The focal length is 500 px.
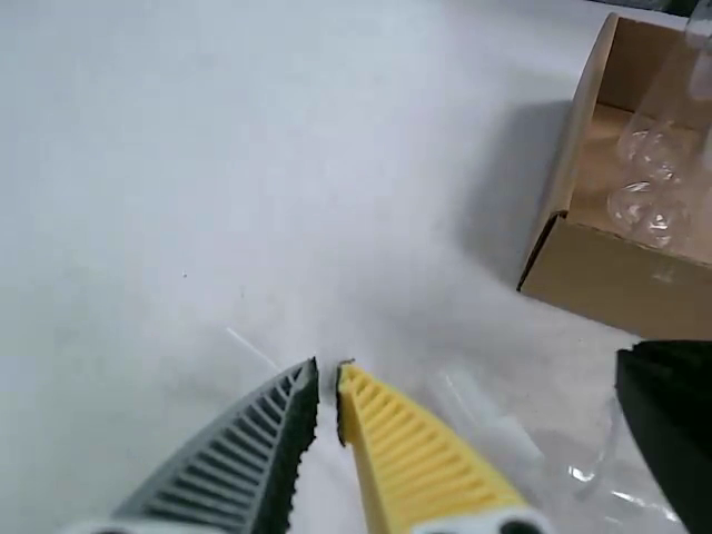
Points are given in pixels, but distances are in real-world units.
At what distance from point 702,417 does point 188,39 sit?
0.347 metres

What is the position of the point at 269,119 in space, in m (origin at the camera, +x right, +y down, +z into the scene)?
(-0.050, -0.086, 0.289)

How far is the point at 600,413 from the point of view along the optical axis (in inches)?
7.77

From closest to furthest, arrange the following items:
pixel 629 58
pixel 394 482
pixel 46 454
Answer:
pixel 394 482
pixel 46 454
pixel 629 58

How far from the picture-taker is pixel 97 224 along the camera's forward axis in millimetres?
246

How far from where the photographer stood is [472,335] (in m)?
0.215

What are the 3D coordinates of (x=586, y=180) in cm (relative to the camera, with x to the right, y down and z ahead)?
(12.1, -4.6, 26.4)

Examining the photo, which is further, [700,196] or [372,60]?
[372,60]

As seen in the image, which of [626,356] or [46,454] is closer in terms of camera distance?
[626,356]

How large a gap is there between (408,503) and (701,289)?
162 millimetres

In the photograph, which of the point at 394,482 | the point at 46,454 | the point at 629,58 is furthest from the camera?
the point at 629,58

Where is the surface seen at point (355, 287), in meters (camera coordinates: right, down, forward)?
(0.000, 0.008, 0.227)

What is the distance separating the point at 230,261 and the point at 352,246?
0.057m

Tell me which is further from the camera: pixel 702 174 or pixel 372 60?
pixel 372 60

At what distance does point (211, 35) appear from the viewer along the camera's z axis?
33.4 cm

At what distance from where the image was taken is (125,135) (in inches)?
11.05

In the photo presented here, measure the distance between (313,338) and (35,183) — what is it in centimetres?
17.2

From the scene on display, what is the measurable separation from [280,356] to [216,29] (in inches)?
9.61

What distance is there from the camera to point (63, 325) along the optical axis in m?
0.215

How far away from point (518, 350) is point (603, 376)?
35 mm

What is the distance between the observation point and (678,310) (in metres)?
0.200

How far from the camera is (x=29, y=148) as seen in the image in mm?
274

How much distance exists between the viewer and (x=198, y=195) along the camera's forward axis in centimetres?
25.6
